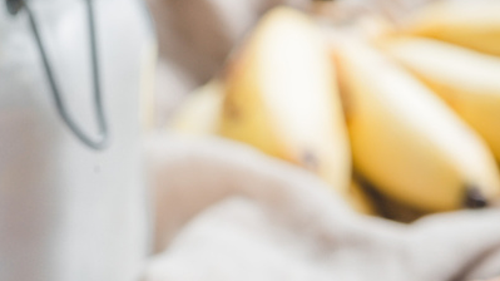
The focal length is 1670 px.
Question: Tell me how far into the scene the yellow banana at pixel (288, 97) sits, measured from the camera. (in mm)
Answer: That's 750 millimeters.

